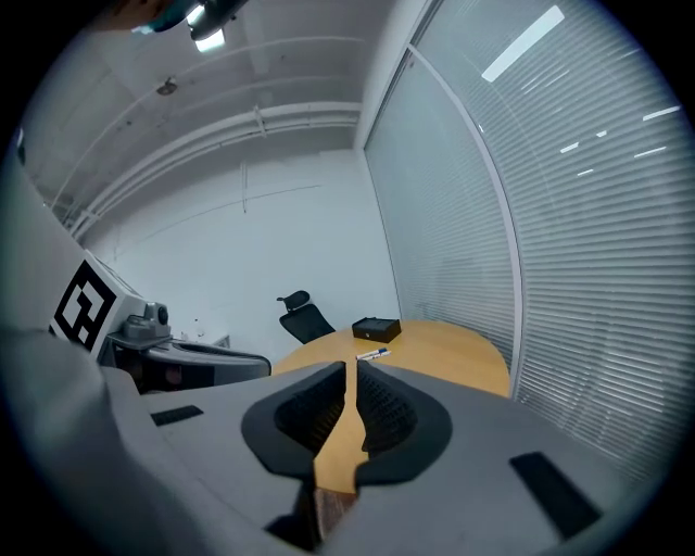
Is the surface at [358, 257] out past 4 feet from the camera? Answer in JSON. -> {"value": true}
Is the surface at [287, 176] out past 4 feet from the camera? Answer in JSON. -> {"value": true}
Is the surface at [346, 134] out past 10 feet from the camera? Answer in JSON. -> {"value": false}
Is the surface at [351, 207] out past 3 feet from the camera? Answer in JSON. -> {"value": true}
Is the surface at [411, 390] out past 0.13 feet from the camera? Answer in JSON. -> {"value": true}
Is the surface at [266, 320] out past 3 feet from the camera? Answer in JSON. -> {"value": true}
